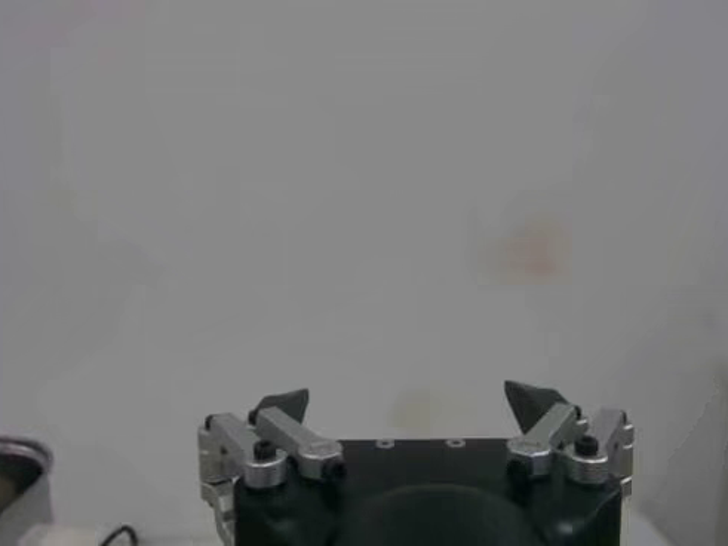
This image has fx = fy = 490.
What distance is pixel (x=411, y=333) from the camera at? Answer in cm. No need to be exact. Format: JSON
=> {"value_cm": 57}
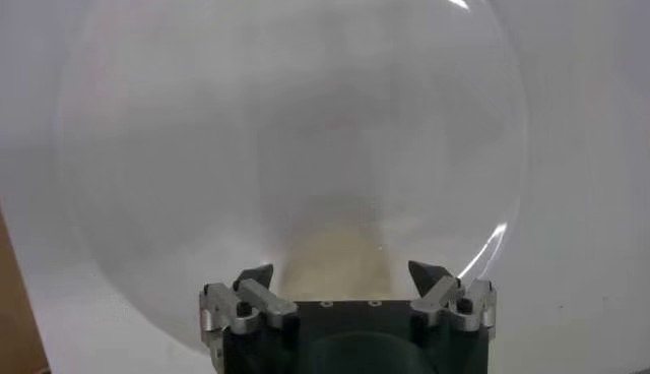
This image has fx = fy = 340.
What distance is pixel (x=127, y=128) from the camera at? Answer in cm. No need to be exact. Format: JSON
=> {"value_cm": 22}
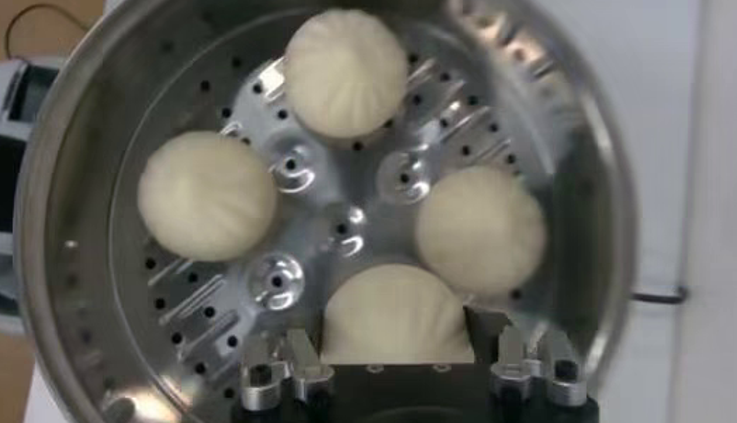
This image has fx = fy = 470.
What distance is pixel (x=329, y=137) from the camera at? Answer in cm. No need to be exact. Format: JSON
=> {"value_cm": 29}
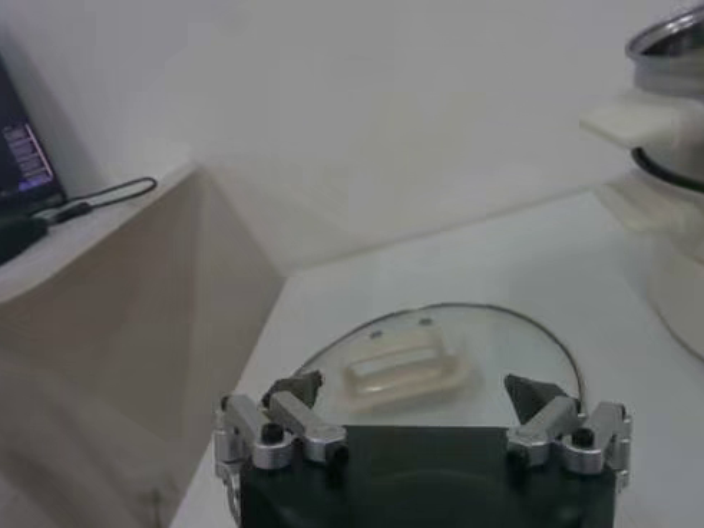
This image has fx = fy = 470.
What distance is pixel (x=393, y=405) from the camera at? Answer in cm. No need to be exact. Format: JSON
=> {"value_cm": 39}
